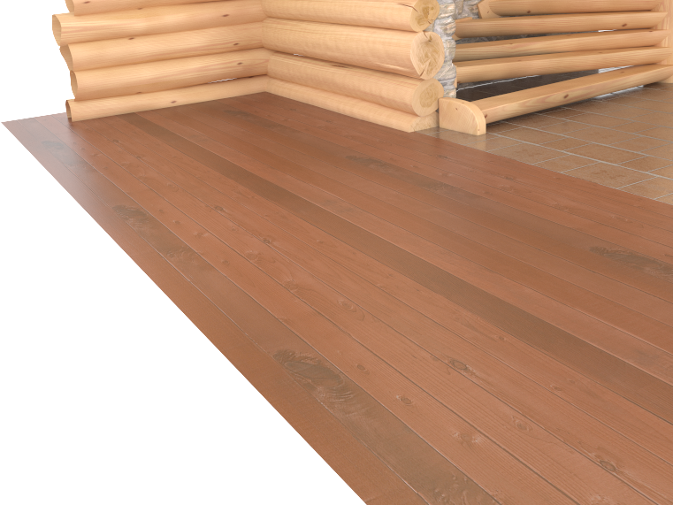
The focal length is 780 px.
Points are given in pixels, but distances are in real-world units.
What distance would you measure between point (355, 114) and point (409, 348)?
4756 millimetres

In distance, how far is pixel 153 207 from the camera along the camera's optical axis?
219 inches

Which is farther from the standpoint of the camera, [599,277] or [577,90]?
[577,90]

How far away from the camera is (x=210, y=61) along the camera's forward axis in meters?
9.16

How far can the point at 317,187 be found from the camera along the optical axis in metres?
5.75

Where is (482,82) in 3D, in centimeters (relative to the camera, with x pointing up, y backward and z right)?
(197, -905, 169)

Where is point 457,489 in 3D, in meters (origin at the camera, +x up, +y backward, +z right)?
(-0.77, -2.55, 0.39)

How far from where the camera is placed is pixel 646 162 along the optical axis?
227 inches

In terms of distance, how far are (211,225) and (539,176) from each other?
7.74 feet

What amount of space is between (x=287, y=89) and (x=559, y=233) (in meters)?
5.23

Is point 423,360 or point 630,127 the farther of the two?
point 630,127

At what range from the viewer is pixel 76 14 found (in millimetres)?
8299

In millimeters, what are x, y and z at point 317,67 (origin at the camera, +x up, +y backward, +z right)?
(2021, -8534, -213)

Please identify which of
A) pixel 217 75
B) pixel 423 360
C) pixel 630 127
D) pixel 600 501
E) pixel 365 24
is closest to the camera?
pixel 600 501

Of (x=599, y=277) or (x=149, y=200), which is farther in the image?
(x=149, y=200)

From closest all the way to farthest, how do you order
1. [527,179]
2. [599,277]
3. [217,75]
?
[599,277] → [527,179] → [217,75]

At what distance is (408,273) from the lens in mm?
4176

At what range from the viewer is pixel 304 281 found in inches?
164

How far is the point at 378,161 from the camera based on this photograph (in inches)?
248

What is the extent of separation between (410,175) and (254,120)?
8.91 ft

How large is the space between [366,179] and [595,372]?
2.99 metres

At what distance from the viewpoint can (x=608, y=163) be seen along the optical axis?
5818 millimetres

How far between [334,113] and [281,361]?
16.7ft
